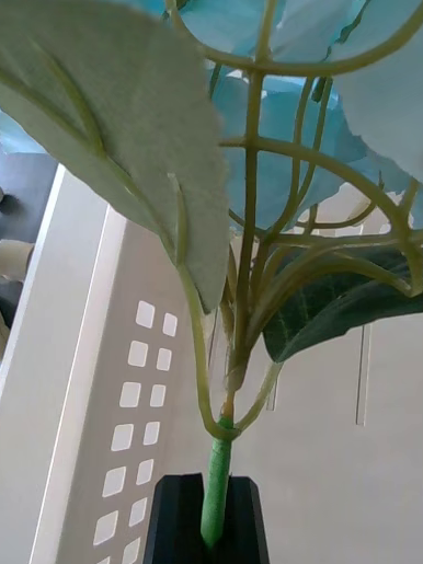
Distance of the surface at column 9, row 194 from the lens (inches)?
50.6 in
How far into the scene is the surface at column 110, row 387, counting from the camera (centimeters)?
24.5 cm
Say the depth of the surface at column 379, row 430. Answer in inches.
11.2 in
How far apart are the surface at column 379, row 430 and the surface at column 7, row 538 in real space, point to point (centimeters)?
29.4 cm
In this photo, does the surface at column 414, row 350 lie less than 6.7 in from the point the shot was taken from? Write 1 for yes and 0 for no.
0
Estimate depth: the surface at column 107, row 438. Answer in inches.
9.7 in
